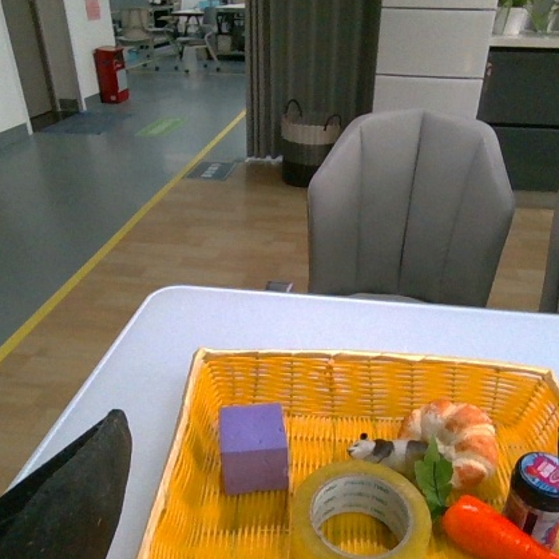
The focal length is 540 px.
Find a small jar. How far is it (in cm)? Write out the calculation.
Pixel: (536, 494)
Opposite edges: (530, 533), (549, 454)
Size in pixels = √((549 - 530)² + (533 - 454)²) = 81 px
Actual size ≈ 6.4 cm
Distance = focal length × actual size / size in pixels = 540 × 6.4 / 81 = 42.7 cm
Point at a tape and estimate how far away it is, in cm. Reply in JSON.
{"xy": [361, 535], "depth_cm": 46.1}
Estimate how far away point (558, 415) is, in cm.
53.4
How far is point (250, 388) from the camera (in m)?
0.574
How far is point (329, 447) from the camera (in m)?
0.545
